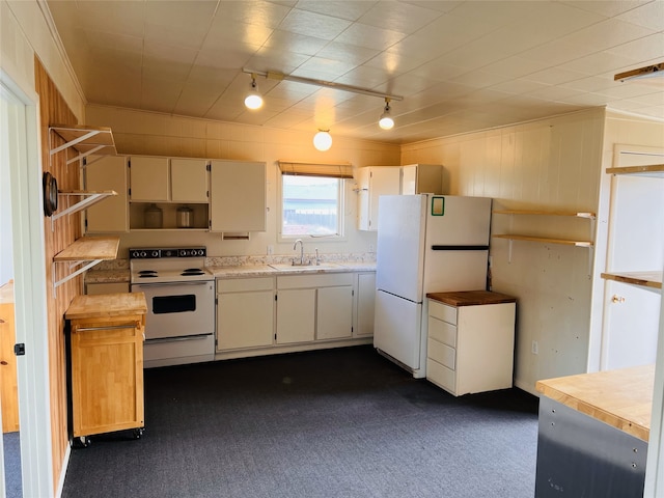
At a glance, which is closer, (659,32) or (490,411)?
(659,32)

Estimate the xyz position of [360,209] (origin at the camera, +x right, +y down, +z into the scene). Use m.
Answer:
(0.36, -0.50, 5.64)

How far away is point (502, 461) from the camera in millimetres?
2943

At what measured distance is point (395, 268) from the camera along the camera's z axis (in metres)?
4.54

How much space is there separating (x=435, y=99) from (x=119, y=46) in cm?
220

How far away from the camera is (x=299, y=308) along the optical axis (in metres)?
4.88

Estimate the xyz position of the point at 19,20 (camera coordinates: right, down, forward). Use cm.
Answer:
(-120, -88, 173)

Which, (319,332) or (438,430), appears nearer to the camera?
(438,430)

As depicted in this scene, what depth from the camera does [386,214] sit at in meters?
4.71

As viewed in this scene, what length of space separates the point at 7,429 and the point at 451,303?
11.4ft

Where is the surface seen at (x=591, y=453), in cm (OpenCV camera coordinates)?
(96, 76, 166)

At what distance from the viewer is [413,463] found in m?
2.89

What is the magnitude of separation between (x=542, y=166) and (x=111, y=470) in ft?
12.9

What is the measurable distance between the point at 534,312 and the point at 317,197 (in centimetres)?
281

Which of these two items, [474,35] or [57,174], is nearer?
[474,35]

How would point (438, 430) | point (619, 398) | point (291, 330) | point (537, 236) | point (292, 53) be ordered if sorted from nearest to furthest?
point (619, 398) → point (292, 53) → point (438, 430) → point (537, 236) → point (291, 330)

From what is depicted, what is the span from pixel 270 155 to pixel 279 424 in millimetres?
3029

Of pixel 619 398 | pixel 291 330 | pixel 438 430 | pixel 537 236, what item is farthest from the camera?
pixel 291 330

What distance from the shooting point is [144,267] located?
4.57 m

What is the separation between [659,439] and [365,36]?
80.7 inches

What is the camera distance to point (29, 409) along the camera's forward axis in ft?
6.78

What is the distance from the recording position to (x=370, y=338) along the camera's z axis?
17.5ft

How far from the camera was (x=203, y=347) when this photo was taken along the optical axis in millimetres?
4508
